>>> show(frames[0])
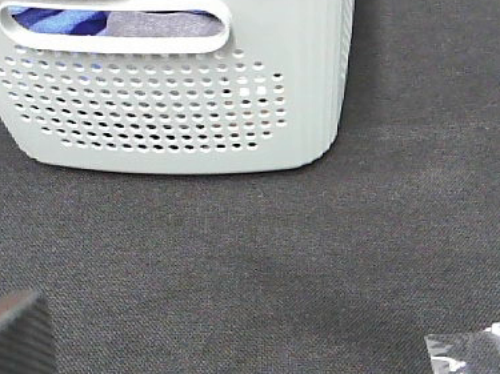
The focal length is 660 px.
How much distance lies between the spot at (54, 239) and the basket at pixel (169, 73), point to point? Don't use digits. Fourteen centimetres.
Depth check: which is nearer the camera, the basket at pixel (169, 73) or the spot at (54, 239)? The basket at pixel (169, 73).
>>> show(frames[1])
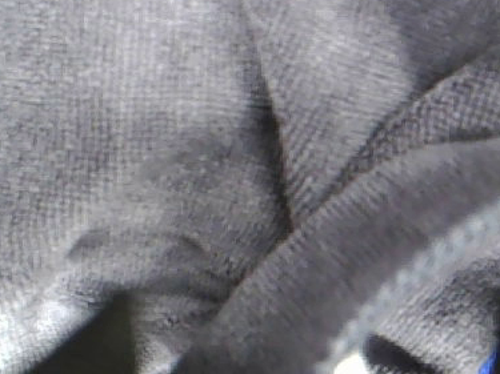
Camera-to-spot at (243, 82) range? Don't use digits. Thirteen centimetres.
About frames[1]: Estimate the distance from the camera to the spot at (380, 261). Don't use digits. Eight centimetres.
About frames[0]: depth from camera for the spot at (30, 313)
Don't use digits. Eleven centimetres.
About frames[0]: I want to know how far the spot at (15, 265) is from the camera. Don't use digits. Forty-three centimetres.
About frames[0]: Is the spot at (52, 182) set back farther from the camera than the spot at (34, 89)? Yep.
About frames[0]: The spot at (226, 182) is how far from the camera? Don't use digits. Forty-six centimetres.
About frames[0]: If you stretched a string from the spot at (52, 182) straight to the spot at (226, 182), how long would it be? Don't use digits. Twelve centimetres.
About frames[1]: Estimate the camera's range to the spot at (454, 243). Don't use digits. Eight centimetres.
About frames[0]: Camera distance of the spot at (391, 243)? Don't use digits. Forty-one centimetres.
